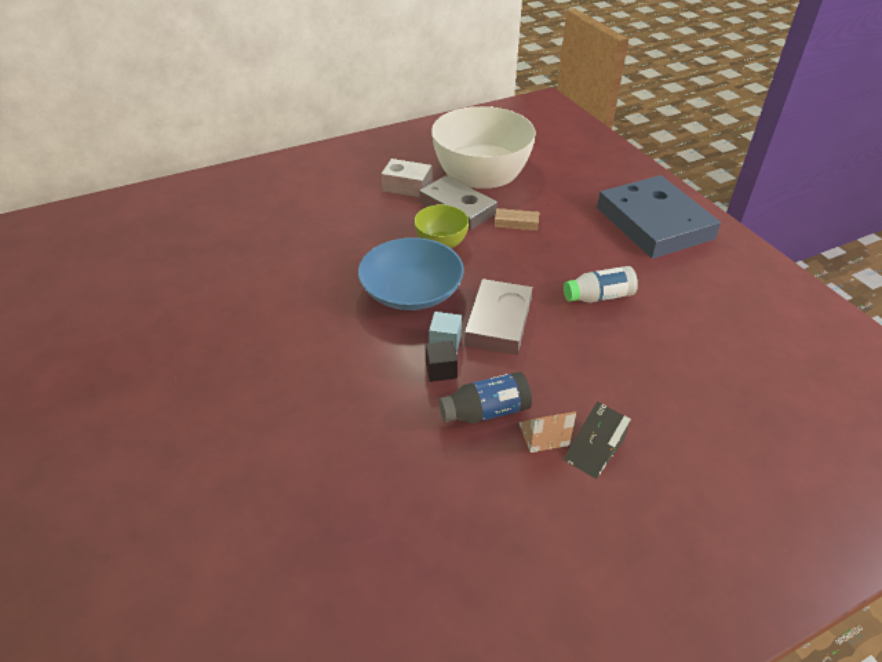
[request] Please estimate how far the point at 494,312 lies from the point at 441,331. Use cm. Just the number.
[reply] 9.0
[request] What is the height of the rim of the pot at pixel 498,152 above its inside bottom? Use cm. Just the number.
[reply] 6.9
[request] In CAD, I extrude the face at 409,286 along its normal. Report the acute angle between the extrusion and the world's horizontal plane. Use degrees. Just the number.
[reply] 90
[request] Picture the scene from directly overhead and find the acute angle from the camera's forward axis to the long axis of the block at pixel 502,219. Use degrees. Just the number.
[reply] 82
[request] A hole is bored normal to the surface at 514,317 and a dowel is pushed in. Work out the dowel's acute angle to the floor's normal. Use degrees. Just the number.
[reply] 1
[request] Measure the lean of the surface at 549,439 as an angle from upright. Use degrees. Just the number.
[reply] 0
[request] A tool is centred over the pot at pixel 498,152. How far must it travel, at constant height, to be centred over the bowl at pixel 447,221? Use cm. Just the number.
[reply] 24.4
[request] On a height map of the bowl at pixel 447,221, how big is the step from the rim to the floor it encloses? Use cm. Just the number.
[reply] 4.1
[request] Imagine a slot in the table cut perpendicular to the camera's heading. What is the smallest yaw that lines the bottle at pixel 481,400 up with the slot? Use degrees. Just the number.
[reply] 17
